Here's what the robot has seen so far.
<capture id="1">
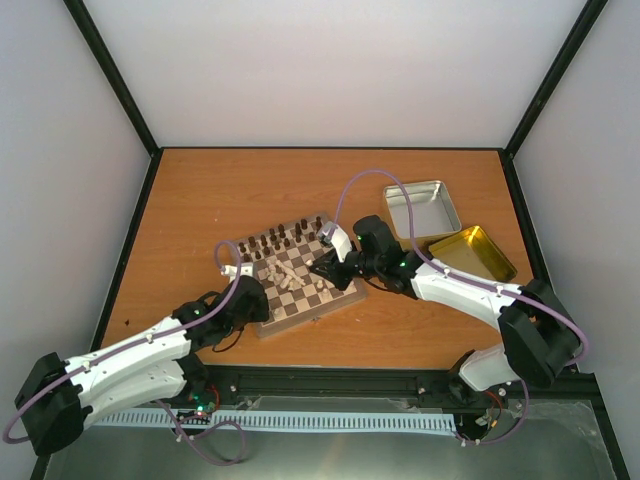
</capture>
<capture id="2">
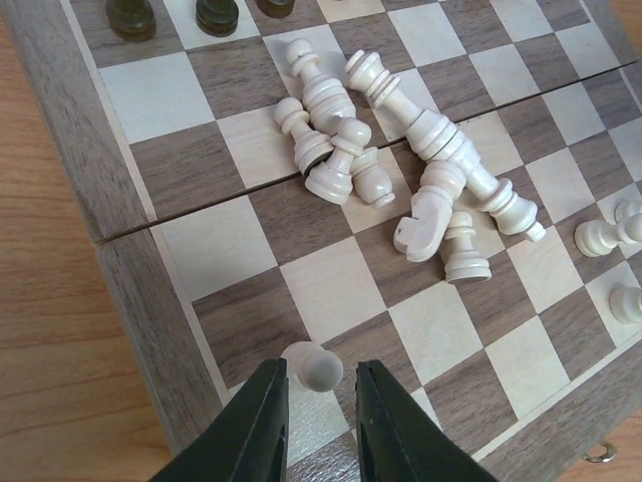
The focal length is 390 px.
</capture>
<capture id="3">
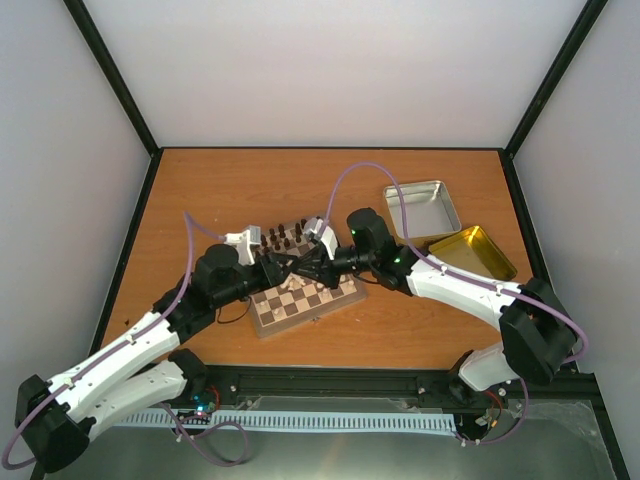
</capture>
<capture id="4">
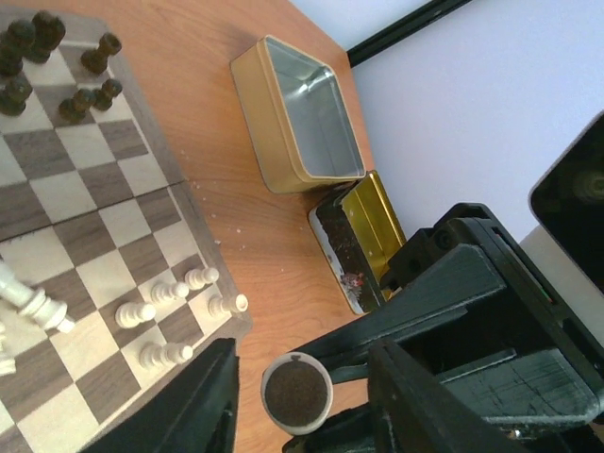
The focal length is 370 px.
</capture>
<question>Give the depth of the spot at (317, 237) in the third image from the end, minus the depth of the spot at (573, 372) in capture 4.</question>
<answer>3.9 cm</answer>
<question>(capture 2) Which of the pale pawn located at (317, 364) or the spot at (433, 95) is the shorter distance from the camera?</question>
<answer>the pale pawn located at (317, 364)</answer>
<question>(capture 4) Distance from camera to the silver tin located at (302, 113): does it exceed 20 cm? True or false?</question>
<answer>true</answer>
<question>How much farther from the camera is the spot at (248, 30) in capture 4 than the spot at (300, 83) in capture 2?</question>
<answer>36.0 cm</answer>
